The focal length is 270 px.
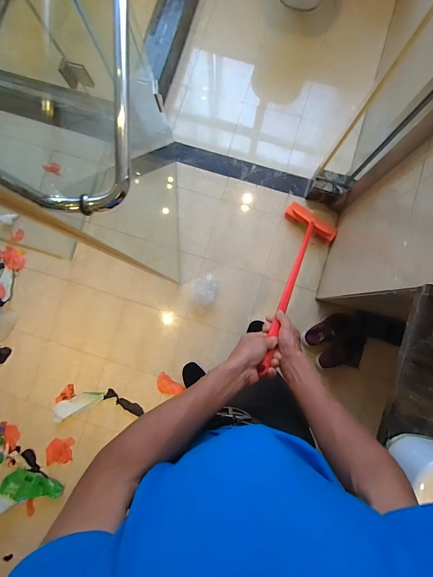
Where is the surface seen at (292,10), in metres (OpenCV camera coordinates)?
(0.342, -1.255, 1.228)

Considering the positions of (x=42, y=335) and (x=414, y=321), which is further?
(x=42, y=335)

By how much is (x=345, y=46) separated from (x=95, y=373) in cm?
192.0

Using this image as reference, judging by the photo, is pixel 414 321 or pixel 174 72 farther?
pixel 174 72

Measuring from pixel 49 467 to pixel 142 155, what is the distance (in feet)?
4.608

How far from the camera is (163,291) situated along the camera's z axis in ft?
4.203

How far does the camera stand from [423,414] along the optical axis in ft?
1.704

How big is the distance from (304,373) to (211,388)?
17.6 cm

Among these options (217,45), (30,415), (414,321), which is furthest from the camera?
(217,45)

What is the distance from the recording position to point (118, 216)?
131.4cm

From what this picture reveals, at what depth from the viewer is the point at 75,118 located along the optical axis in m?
1.278

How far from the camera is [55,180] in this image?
1307 mm

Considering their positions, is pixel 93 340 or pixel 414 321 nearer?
pixel 414 321

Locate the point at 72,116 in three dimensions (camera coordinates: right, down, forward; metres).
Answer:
(-0.670, -0.801, 1.263)

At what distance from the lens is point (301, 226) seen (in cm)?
123.6

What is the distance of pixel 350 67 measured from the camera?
1.326 meters

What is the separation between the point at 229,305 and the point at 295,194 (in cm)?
61.4

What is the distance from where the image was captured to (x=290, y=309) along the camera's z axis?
1226 millimetres

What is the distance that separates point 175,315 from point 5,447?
0.868m

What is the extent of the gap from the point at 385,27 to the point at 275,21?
500mm

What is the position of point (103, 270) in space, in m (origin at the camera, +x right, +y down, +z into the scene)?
(-0.544, -0.085, 1.306)

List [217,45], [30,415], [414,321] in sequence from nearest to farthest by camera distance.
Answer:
1. [414,321]
2. [30,415]
3. [217,45]

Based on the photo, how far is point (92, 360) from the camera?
1.252m
